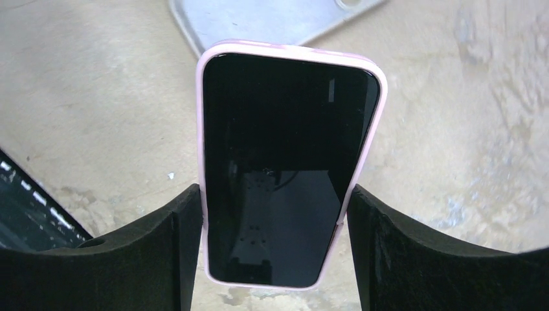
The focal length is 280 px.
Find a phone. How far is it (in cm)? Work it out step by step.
Location: (285, 168)
Opposite edges: (199, 159), (359, 176)
Size in the image = √((359 - 199)² + (176 - 159)²) = 161 px
Physical size ≈ 7.1 cm
Depth = focal length · physical size / size in the image = 280 · 7.1 / 161 = 12.3 cm
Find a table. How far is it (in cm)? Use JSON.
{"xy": [98, 98], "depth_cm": 21.7}
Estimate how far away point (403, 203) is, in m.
0.253
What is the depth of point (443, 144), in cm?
23.8
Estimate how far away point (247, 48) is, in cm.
9.8
